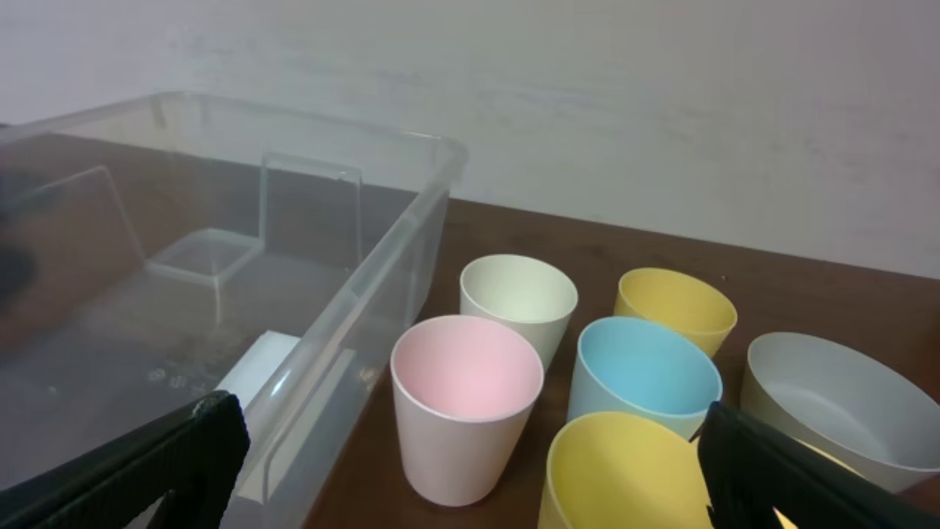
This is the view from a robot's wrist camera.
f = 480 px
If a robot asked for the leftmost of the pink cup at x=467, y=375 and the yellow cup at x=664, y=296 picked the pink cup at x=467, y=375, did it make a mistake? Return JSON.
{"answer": "no"}

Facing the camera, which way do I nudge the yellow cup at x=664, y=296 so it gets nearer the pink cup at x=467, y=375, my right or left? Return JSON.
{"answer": "right"}

